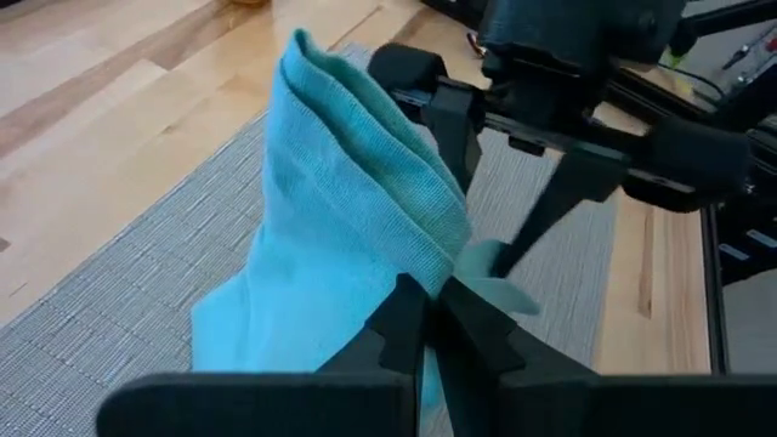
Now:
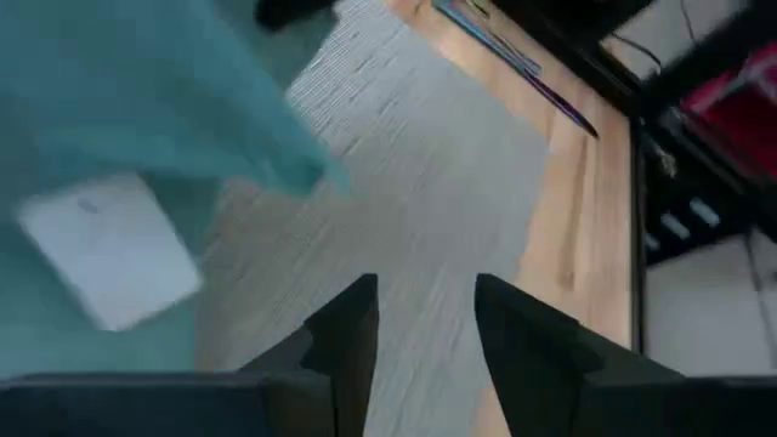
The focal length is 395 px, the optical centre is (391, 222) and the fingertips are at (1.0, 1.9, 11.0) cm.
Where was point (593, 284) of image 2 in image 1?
[669, 312]
